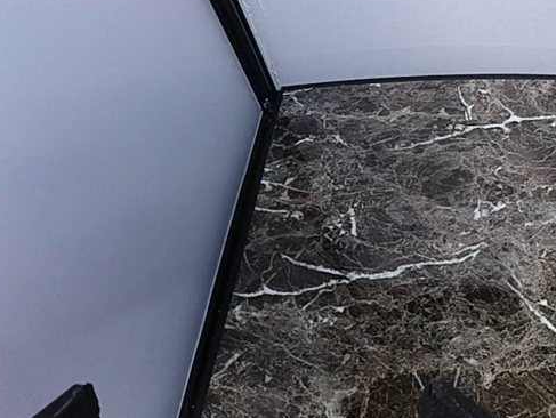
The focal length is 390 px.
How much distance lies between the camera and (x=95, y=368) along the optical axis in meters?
0.294

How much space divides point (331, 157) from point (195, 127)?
0.603ft

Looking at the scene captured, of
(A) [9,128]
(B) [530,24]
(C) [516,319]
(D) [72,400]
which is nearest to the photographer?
(D) [72,400]

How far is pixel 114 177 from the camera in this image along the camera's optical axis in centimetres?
32.8

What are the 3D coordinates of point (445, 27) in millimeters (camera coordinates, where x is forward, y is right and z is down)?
(496, 249, -262)

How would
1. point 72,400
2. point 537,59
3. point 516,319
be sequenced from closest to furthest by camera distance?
1. point 72,400
2. point 516,319
3. point 537,59

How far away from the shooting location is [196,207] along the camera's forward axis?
1.510 feet

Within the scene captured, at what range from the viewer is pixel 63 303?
0.267m

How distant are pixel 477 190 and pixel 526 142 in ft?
0.357

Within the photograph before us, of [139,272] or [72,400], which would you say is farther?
[139,272]

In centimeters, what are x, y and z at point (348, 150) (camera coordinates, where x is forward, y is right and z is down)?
(51.9, 9.6, -7.9)

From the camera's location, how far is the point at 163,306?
1.288 feet

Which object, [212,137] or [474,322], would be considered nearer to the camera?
[474,322]

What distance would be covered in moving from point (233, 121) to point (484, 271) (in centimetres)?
39.5

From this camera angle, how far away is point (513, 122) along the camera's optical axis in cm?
45.9

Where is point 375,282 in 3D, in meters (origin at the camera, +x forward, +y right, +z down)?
(0.409, 0.105, 0.079)

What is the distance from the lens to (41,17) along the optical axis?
24.1cm

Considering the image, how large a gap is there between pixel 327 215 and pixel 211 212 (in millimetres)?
145

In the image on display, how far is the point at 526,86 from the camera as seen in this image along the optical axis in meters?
0.484

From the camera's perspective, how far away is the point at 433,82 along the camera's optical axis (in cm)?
54.1

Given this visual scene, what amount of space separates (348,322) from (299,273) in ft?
0.272

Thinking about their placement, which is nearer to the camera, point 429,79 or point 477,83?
point 477,83
